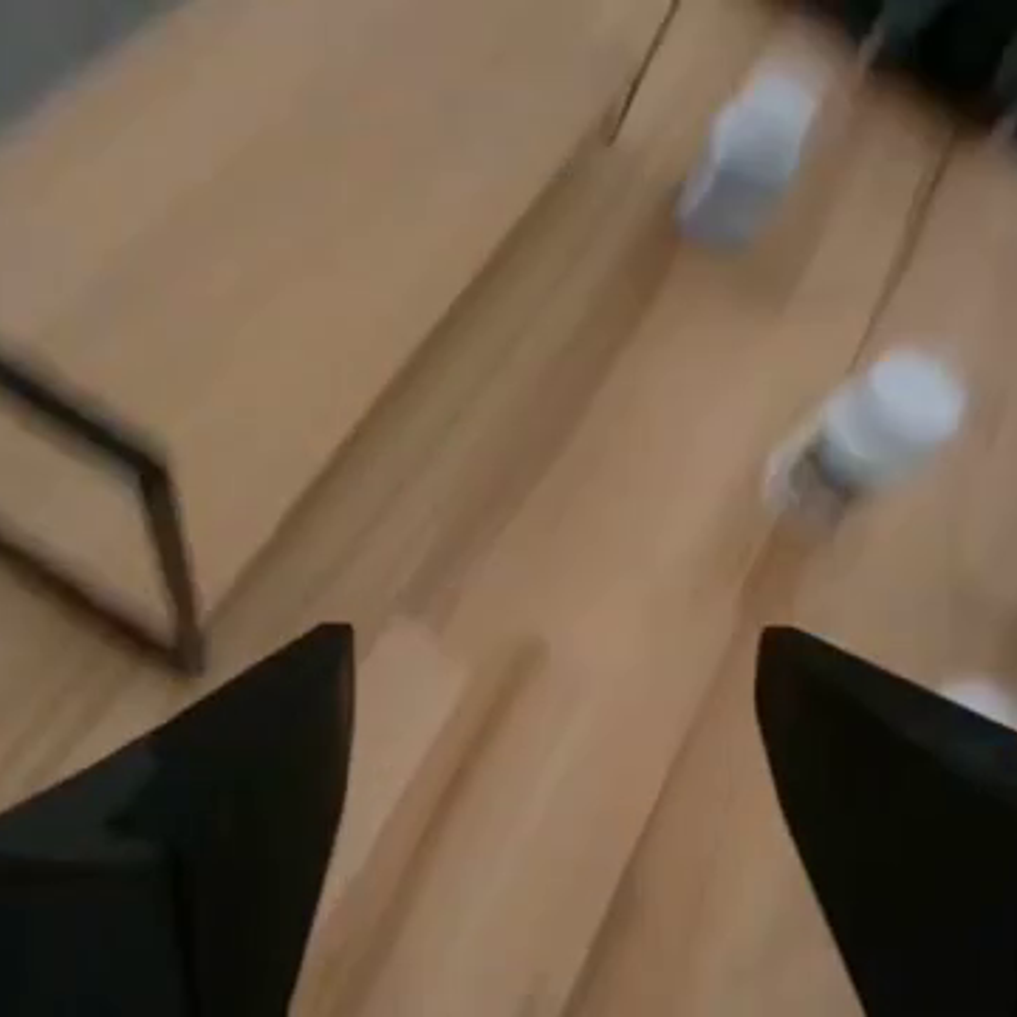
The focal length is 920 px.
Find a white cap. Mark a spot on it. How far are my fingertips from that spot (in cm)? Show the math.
Where the fingertips would meet: at (573, 678), depth ≈ 11.0 cm
White cap: at (899, 405), depth ≈ 37.8 cm
Ahead = object depth − fingertip depth = 37.8 − 11.0 = 26.8 cm
Right of the fingertips ≈ 16.0 cm
Down from the fingertips ≈ -6.6 cm
Total distance = √(ahead² + right² + down²) = √(26.8² + 16.0² + (-6.6)²) = 31.9 cm
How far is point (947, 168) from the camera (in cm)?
60.5
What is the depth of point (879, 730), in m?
0.08
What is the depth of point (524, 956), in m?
0.35
